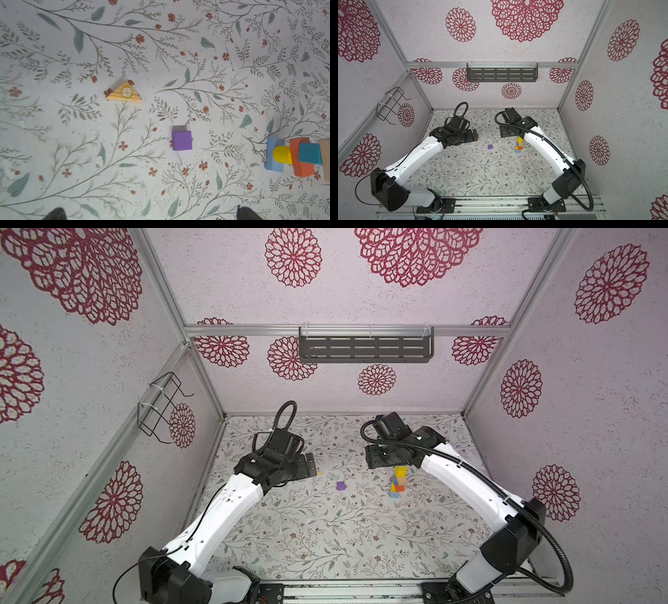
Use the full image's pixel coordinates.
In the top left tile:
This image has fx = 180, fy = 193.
| L/R of the tan triangle at (124,93) w.r.t. gripper | Left. |
| approach-axis distance from the fingertips to the tan triangle at (124,93) | 204mm. |
